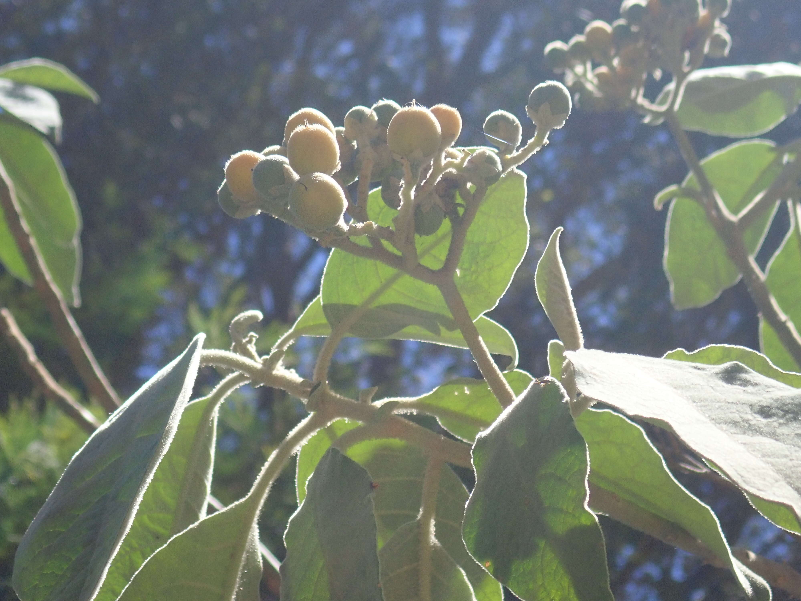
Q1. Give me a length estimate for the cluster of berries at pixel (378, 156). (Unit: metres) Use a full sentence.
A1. Measured end to end, the cluster of berries at pixel (378, 156) is approximately 0.073 m.

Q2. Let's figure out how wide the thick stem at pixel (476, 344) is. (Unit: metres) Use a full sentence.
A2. The width across the thick stem at pixel (476, 344) works out to 0.003 m.

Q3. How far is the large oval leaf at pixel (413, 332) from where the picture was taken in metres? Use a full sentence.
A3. In this image, the depth of the large oval leaf at pixel (413, 332) is roughly 0.288 m.

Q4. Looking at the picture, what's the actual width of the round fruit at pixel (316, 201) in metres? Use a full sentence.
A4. The width of the round fruit at pixel (316, 201) is 0.011 m.

